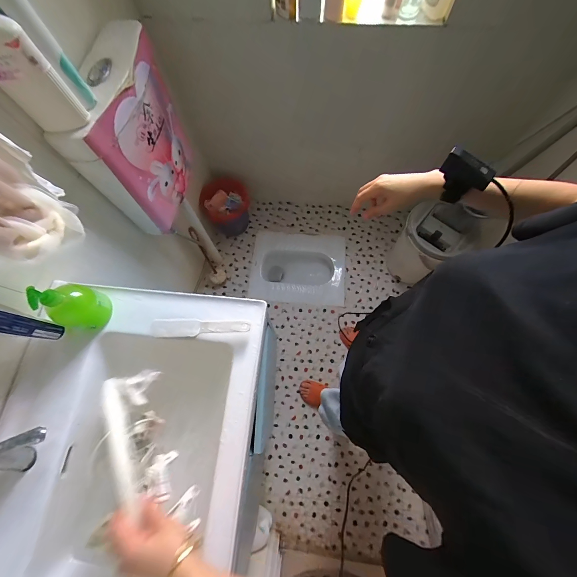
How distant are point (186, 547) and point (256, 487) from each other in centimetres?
100.0

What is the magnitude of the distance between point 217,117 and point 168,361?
3.524 feet

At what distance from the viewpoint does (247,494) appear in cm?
116.7

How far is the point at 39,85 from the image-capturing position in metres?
0.465

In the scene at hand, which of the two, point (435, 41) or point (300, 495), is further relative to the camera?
point (300, 495)

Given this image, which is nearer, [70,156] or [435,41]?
[70,156]

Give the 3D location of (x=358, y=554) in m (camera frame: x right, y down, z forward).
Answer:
(0.281, 1.064, 1.098)

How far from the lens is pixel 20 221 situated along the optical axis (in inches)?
15.10

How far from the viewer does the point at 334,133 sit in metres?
1.270

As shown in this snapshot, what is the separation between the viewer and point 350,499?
116.4 cm

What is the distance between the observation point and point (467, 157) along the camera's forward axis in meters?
0.386

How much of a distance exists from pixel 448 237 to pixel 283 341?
33.65 inches

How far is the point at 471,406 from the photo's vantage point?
0.218 m

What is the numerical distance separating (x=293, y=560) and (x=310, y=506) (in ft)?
0.606

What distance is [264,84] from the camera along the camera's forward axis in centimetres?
105.2

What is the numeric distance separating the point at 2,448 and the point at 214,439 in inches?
14.38

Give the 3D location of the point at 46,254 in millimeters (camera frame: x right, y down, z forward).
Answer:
(-358, -50, 406)

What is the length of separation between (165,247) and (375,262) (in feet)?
3.347

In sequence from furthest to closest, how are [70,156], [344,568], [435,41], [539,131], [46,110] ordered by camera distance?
[344,568]
[435,41]
[539,131]
[70,156]
[46,110]

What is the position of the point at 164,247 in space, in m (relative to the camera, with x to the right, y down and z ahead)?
(-0.470, -0.155, 1.042)

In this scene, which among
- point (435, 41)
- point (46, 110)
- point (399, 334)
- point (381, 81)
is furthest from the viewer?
point (381, 81)

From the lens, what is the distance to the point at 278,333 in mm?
1384

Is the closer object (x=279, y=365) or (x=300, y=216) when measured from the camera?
(x=279, y=365)
